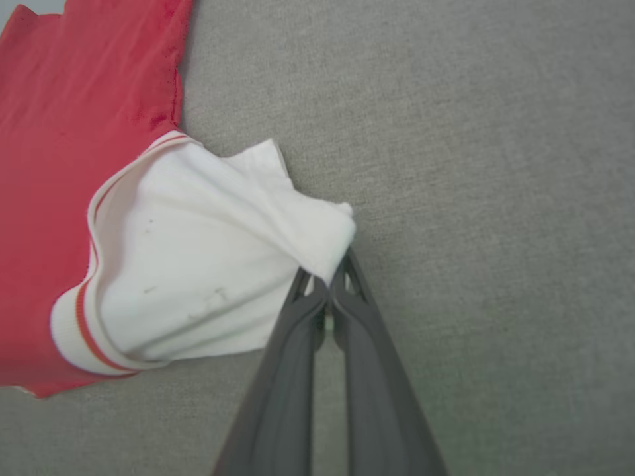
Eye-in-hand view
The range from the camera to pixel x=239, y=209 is 146 millimeters.
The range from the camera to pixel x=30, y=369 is 168 millimeters.
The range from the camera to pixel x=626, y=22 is 151 millimeters.
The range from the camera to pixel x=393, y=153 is 158 millimeters.
